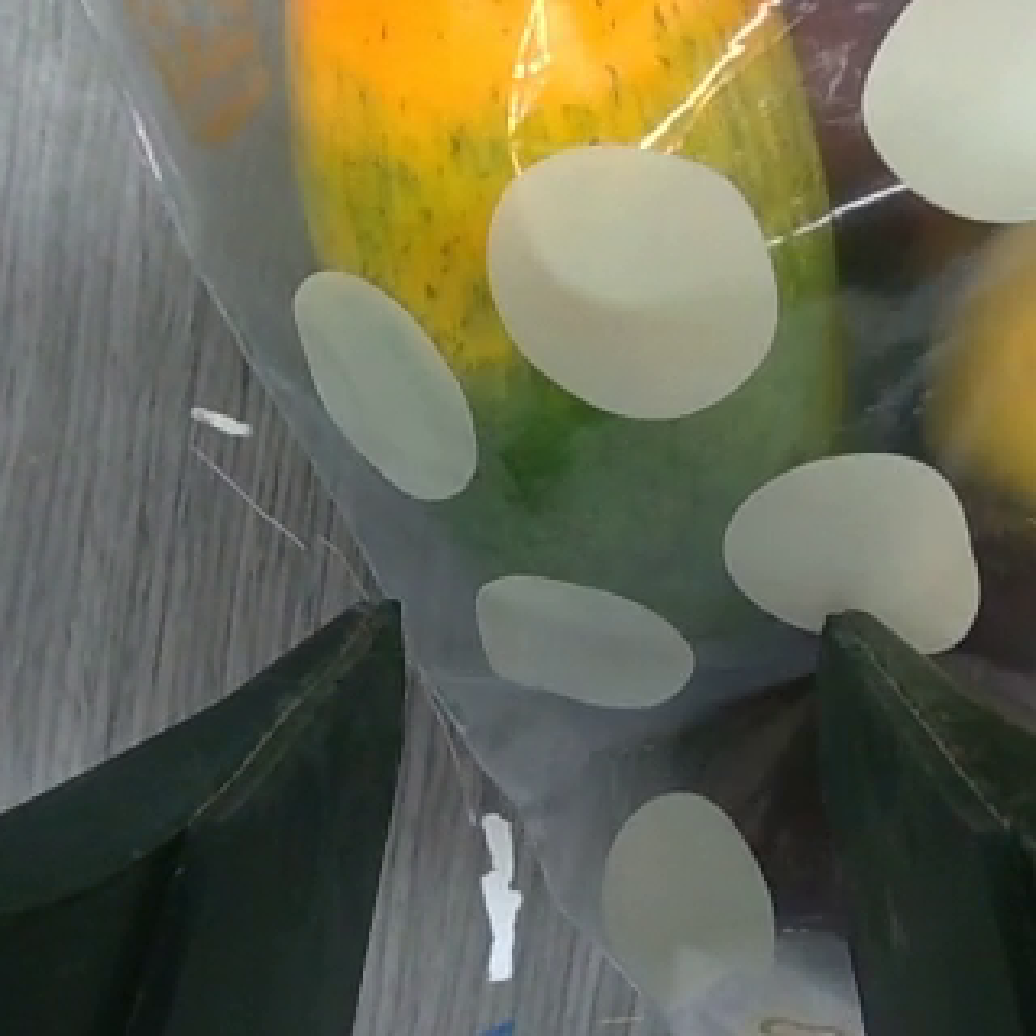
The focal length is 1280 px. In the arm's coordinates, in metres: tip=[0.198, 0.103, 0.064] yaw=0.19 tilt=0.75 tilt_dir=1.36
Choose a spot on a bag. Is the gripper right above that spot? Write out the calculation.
Bag: pixel (1018, 176)
Where the gripper would land: (603, 631)
Gap right in the image ≈ 0.031 m
Gap up in the image ≈ 0.051 m
Image right, in the arm's axes = (cos(yaw), sin(yaw)) = (cos(0.19), sin(0.19)) = (0.982, 0.189)
Image up, in the arm's axes = (-sin(yaw), cos(yaw)) = (-0.189, 0.982)
Move = gap right · image right + gap up · image up = 0.031 · (0.982, 0.189) + 0.051 · (-0.189, 0.982) = (0.021, 0.056) m
New position = tip + move = (0.198, 0.103) + (0.021, 0.056) = (0.219, 0.159) m
Distance to move = √(0.021² + 0.056²) = 0.060 m
Lined up (within 0.02 m)? 0.060 ≥ 0.02, so no
